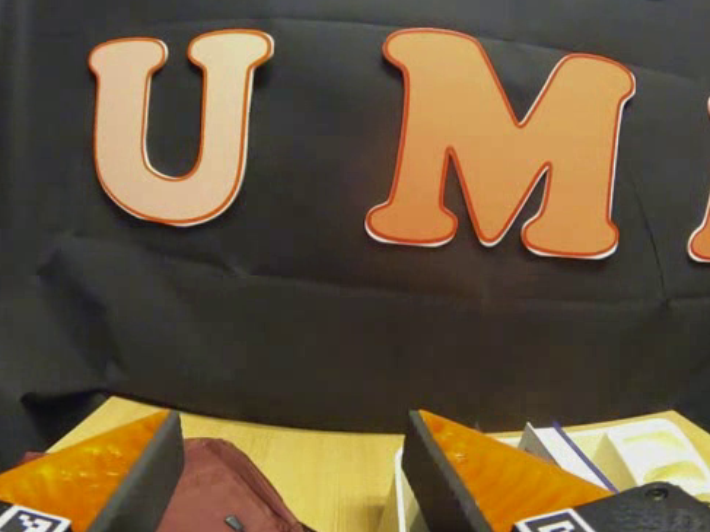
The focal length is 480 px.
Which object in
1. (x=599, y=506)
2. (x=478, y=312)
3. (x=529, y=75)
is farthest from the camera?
(x=478, y=312)

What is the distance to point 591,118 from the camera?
560 millimetres

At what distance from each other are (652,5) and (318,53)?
523mm

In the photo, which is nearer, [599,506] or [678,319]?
[599,506]

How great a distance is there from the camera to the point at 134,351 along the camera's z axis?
686 mm

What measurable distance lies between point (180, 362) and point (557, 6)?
0.830 m

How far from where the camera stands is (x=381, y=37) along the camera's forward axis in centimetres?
52.6

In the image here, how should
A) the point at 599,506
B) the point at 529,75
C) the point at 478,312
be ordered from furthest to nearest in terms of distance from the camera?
1. the point at 478,312
2. the point at 529,75
3. the point at 599,506

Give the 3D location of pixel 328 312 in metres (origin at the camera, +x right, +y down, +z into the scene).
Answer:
(-0.036, 0.075, 0.653)

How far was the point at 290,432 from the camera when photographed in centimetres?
73.6

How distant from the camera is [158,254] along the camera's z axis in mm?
629

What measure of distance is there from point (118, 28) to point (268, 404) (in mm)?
703

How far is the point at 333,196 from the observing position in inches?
23.48

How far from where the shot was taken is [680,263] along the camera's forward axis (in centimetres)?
63.9

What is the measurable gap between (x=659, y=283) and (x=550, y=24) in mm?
489

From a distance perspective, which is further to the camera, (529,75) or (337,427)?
(337,427)

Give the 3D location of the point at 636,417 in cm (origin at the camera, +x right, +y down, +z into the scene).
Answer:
(58.5, 37.2, 79.3)

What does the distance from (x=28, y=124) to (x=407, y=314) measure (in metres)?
0.663

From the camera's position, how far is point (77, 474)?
9.4 centimetres

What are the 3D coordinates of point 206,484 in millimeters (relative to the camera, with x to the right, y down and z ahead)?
(-155, 288, 458)

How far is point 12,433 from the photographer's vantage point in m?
0.562

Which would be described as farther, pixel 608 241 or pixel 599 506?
pixel 608 241

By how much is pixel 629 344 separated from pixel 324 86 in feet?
2.286
